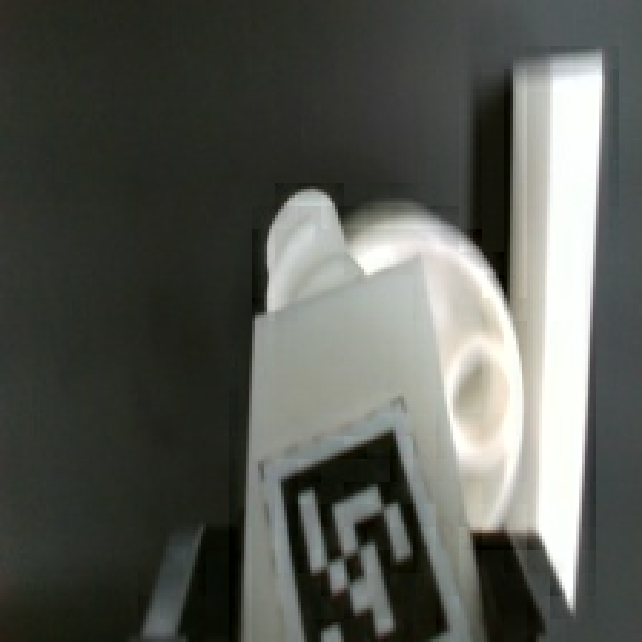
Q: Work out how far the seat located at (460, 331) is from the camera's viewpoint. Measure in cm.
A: Approximately 18.9 centimetres.
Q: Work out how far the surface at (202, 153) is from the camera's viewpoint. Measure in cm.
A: Approximately 19.1 centimetres.
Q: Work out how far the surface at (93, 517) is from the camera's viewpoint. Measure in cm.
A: Approximately 21.1 centimetres.
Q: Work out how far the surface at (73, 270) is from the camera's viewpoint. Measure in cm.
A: Approximately 19.3 centimetres.
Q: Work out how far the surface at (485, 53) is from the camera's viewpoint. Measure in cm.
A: Approximately 19.7 centimetres.
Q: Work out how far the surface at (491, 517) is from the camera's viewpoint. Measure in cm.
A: Approximately 19.9 centimetres.
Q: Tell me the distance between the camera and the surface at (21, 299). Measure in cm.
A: Approximately 19.3 centimetres.
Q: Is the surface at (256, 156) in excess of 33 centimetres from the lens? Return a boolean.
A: False
